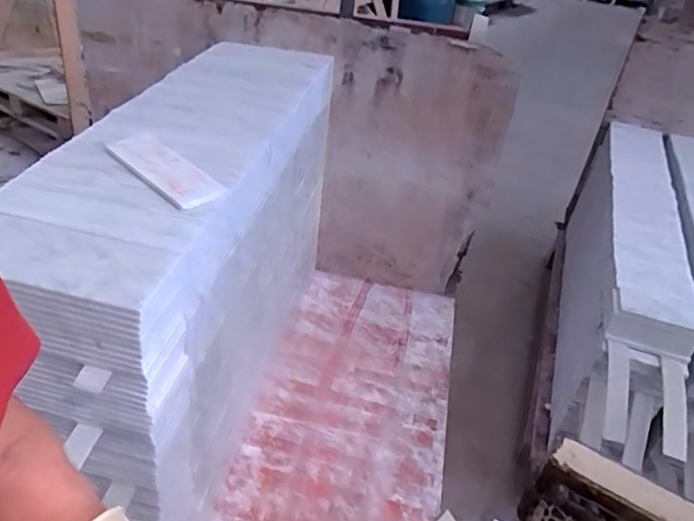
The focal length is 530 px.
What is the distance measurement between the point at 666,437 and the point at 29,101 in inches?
109.94

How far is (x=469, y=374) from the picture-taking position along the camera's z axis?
1895mm

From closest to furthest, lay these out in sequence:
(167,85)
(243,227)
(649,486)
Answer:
1. (649,486)
2. (243,227)
3. (167,85)

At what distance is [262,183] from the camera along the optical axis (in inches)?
38.21

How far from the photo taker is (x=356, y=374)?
1.47 metres

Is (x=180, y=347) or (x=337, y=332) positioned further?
(x=337, y=332)

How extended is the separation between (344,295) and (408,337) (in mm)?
261

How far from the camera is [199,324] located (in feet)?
2.68

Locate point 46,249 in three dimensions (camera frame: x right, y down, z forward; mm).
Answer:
(-376, -14, 665)

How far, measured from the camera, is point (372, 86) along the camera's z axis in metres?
1.40

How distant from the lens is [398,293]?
1754mm

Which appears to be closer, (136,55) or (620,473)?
(620,473)

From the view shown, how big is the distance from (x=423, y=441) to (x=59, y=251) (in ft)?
3.23

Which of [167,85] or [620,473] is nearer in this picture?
[620,473]

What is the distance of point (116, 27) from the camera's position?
1524 millimetres

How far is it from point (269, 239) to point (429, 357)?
0.69 meters

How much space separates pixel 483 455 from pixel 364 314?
1.836ft

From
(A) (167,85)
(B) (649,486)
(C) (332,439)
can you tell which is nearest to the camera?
(B) (649,486)

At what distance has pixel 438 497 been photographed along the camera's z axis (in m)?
1.22

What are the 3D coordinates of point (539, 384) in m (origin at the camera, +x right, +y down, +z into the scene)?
(0.572, 0.368, 1.580)

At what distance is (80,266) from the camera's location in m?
0.66

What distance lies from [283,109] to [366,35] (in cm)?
38.2

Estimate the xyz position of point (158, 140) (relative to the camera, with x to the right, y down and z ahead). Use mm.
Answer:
(-322, -204, 907)
